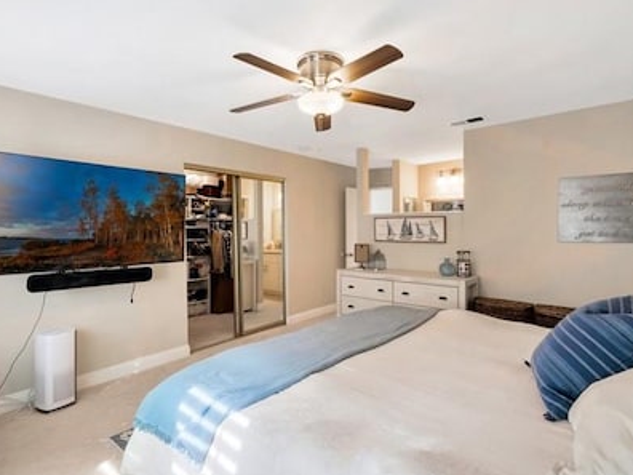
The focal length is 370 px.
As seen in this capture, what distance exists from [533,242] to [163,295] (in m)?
3.66

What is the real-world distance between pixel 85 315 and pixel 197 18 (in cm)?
261

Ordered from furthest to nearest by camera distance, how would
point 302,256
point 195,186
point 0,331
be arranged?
point 302,256, point 195,186, point 0,331

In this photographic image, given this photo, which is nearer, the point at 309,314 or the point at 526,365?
the point at 526,365

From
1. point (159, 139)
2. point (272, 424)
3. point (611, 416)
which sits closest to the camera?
point (611, 416)

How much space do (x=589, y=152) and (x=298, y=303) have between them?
12.3ft

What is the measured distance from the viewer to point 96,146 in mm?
3237

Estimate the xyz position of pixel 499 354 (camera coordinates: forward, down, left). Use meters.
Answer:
(1.81, 0.59, -0.92)

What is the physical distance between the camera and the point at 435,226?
13.8 ft

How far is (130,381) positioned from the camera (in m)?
3.28

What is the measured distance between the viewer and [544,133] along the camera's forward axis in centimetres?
338

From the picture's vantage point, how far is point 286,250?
509 cm

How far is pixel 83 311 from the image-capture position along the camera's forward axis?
3.18 metres

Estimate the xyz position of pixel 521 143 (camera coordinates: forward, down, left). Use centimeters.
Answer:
(351, -91, -200)

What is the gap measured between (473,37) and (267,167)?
312cm

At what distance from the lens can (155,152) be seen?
11.8 ft

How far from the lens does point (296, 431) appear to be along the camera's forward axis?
1.16 m

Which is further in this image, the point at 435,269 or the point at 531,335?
the point at 435,269

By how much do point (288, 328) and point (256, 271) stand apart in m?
0.90

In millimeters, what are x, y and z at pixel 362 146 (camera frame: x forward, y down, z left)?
(4739, -1174, -601)

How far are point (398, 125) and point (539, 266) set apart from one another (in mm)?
1946

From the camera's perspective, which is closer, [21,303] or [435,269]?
[21,303]

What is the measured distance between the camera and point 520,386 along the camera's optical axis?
4.77 ft
